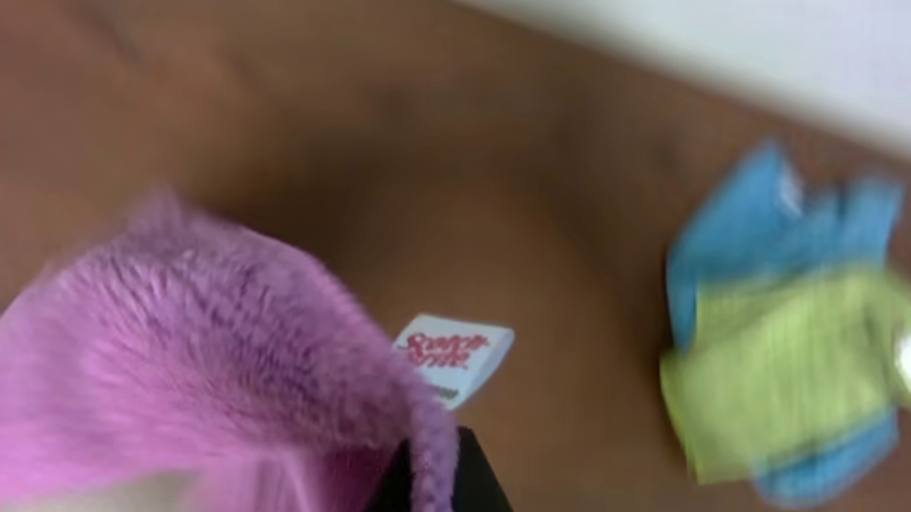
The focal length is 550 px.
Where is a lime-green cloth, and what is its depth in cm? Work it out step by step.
Location: (823, 347)
Opposite edges: (797, 278), (832, 439)
Apparent size = √((832 − 797)² + (439 − 278)²) = 165 px
Real size ≈ 13.0 cm
Depth = focal length × real size ÷ apparent size = 550 × 13.0 ÷ 165 = 43.3 cm
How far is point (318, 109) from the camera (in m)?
0.367
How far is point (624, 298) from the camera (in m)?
0.415
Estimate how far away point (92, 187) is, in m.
0.326
